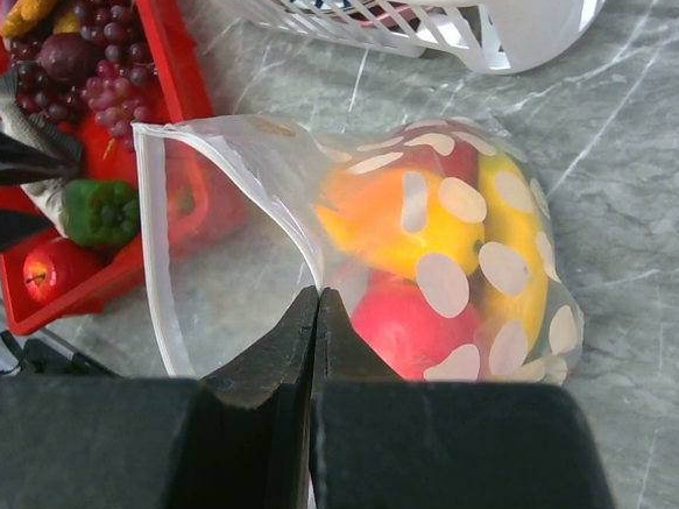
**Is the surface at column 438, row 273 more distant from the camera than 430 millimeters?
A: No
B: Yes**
A

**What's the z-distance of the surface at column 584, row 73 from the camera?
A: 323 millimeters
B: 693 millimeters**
A

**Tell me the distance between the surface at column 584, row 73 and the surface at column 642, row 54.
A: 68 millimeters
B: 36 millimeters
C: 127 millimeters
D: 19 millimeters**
B

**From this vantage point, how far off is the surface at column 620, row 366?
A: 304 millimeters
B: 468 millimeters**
A

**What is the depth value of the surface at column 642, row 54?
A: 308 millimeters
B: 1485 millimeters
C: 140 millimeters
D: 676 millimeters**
A

